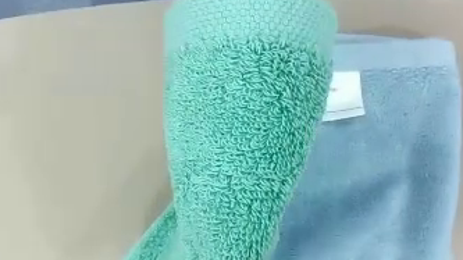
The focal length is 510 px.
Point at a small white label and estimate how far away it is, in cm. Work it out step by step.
Location: (344, 96)
Endpoints: (344, 71), (344, 117)
Span in pixels = 117 - 71 = 46 px
Real span ≈ 3.1 cm
Distance from the camera = focal length · real span / span in pixels = 510 · 3.1 / 46 = 34.4 cm
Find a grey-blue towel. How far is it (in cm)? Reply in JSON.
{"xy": [369, 217], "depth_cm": 32.1}
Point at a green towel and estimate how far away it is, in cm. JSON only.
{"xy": [249, 43], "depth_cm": 14.8}
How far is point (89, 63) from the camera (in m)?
0.349
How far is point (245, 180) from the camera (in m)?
0.134
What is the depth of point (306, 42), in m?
0.151
